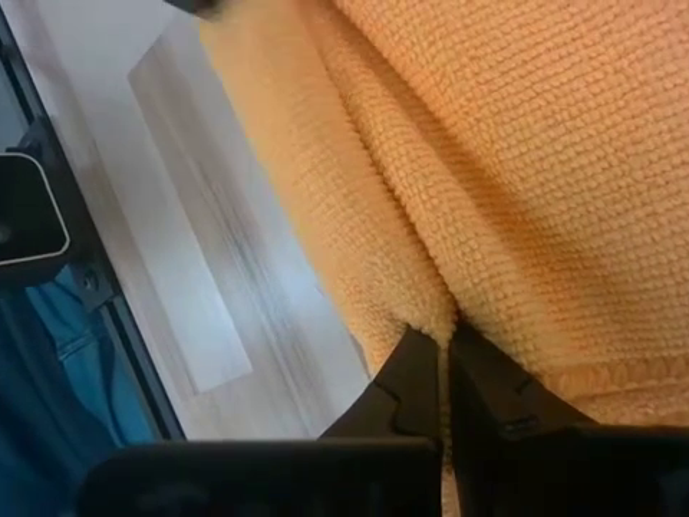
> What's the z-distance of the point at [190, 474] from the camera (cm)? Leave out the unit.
3.6
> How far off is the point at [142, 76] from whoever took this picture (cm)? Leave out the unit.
16.9
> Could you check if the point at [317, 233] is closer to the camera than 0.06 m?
No.
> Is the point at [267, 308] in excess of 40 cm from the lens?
No.
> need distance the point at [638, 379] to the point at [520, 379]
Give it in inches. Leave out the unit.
1.4
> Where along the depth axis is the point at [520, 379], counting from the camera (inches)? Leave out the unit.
2.9
